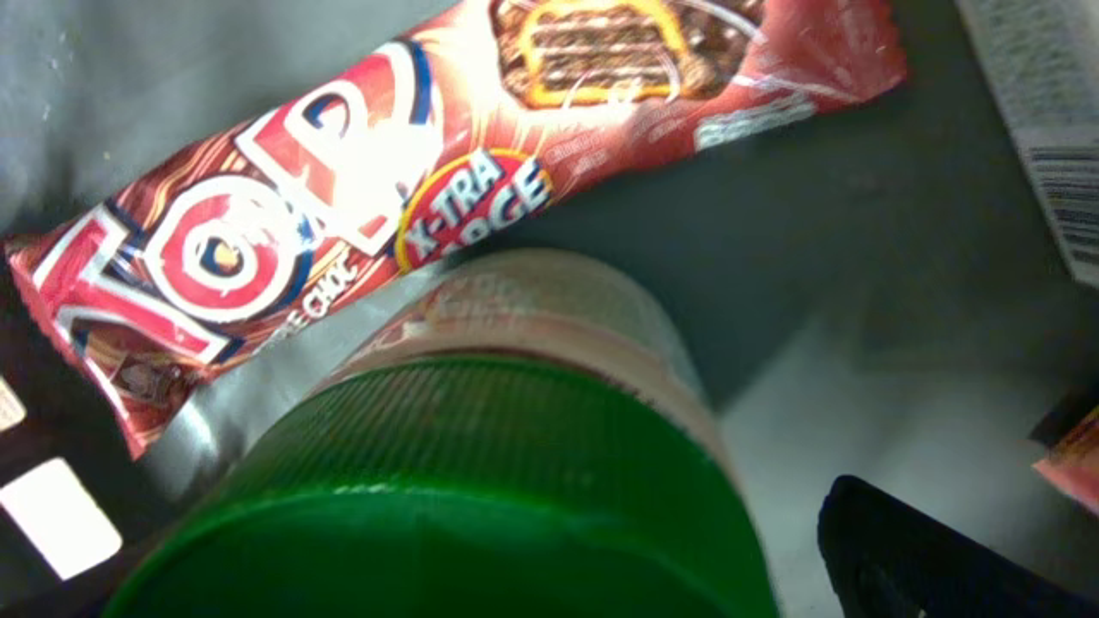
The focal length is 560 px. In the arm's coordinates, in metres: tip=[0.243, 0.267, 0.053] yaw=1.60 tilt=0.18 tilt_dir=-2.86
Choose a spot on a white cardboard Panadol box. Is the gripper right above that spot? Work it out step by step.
White cardboard Panadol box: at (1036, 35)
Going straight down, the gripper lands at: (556, 415)
Error right in the image: about 0.081 m
Error up in the image: about 0.079 m
Image right, in the arm's axes = (cos(yaw), sin(yaw)) = (cos(1.60), sin(1.60)) = (-0.029, 1.000)
Image up, in the arm's axes = (-sin(yaw), cos(yaw)) = (-1.000, -0.029)
Move = error right * image right + error up * image up = 0.081 * (-0.029, 1.000) + 0.079 * (-1.000, -0.029) = (-0.081, 0.079) m
Target = tip + move = (0.243, 0.267) + (-0.081, 0.079) = (0.162, 0.346) m
Length of the move = sqrt((-0.081)^2 + 0.079^2) = 0.113 m
Lined up (within 0.02 m)? 0.113 >= 0.02, so no
